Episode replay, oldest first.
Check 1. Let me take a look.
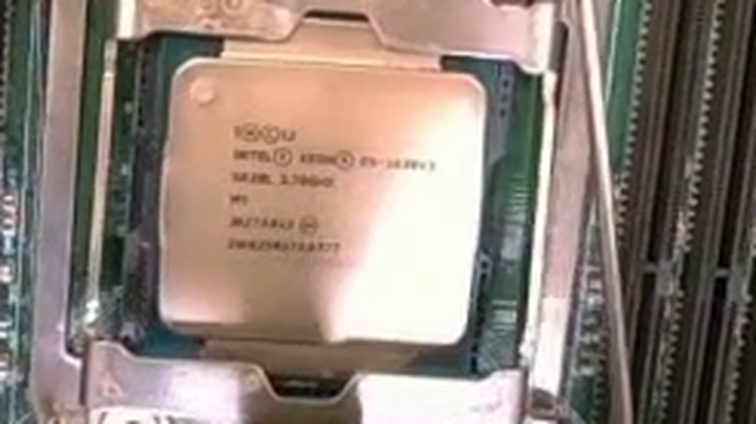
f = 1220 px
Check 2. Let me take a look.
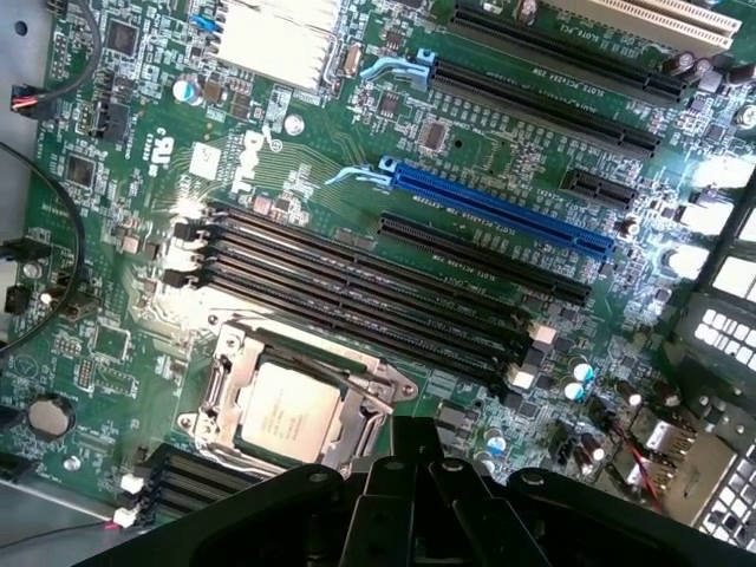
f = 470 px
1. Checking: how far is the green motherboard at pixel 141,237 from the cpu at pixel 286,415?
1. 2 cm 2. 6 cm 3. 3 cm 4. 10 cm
4
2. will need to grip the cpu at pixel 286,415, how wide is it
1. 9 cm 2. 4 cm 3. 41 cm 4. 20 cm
2
